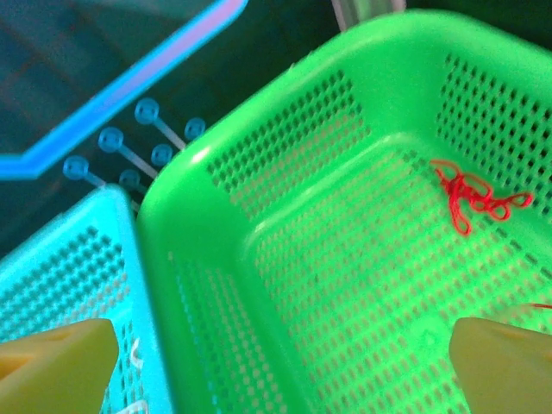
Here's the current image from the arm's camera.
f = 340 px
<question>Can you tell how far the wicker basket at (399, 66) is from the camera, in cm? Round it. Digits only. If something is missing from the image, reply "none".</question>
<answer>none</answer>
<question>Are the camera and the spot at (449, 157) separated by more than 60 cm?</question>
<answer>No.</answer>
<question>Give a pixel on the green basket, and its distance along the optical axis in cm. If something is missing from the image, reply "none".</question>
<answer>(207, 147), 25 cm</answer>
